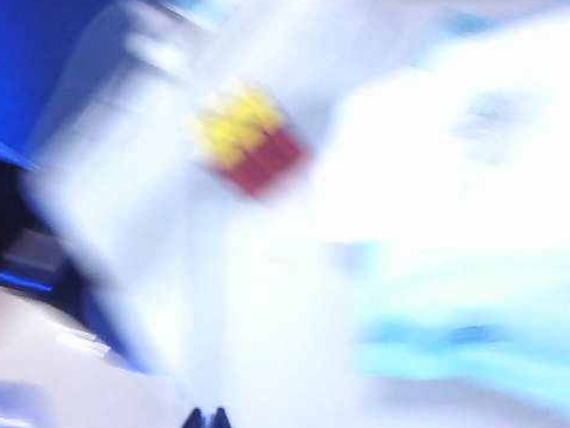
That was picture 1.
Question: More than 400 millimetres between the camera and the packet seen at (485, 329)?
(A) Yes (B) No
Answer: (B)

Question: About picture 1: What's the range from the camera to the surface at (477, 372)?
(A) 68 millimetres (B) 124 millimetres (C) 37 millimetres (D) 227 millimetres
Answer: (D)

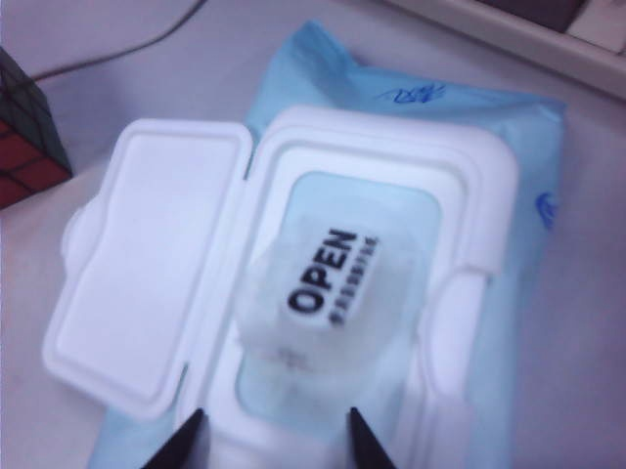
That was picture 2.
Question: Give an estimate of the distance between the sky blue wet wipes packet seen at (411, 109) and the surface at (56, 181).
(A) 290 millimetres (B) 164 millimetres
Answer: (B)

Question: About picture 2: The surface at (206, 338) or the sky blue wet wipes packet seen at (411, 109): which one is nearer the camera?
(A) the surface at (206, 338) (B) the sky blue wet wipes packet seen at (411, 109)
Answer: (A)

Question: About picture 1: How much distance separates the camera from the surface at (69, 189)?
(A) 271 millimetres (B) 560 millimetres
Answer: (B)

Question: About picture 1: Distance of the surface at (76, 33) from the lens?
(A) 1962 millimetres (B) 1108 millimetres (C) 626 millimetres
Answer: (C)

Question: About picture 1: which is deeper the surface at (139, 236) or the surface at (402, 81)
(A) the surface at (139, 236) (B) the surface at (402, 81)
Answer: (A)

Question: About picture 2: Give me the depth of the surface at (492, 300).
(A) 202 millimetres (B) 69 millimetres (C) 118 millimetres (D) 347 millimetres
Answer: (C)

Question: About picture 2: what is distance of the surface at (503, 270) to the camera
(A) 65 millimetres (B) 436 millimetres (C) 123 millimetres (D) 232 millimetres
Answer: (C)

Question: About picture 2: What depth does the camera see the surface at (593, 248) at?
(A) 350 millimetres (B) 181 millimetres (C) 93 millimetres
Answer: (B)

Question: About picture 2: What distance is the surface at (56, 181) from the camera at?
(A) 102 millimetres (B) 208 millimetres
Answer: (B)

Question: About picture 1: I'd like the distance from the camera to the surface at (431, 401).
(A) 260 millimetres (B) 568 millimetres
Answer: (A)

